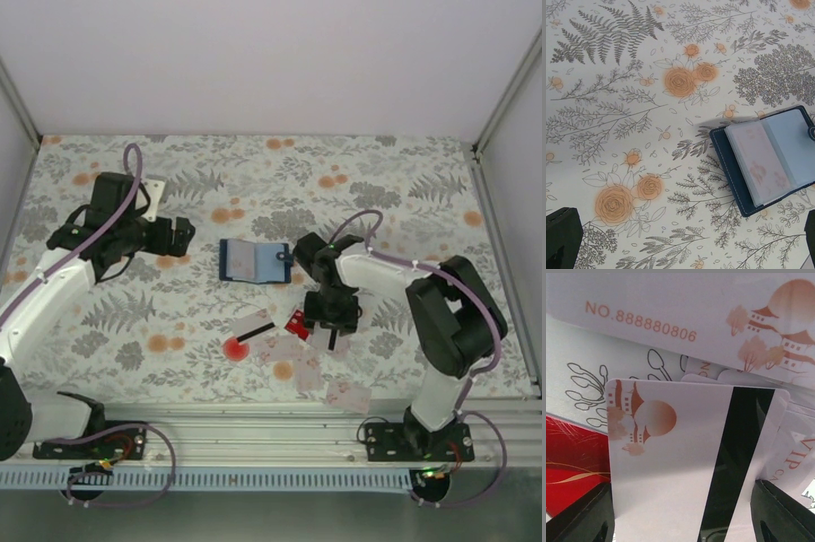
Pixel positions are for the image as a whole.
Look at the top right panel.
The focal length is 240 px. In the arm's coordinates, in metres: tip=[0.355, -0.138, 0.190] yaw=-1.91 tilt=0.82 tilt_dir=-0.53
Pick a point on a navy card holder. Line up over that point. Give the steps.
Navy card holder: at (773, 159)
Going straight down, the gripper lands at: (662, 223)
Offset right in the image ~ 0.132 m
Offset up in the image ~ 0.072 m
Image right, in the arm's axes = (cos(yaw), sin(yaw)) = (cos(-1.91), sin(-1.91)) = (-0.333, -0.943)
Image up, in the arm's axes = (-sin(yaw), cos(yaw)) = (0.943, -0.333)
Move = offset right * image right + offset up * image up = 0.132 * (-0.333, -0.943) + 0.072 * (0.943, -0.333) = (0.024, -0.148) m
New position = tip + move = (0.355, -0.138) + (0.024, -0.148) = (0.379, -0.286) m
Distance to move = sqrt(0.024**2 + (-0.148)**2) = 0.150 m
Lined up before the move (within 0.02 m)? 0.150 >= 0.02, so no
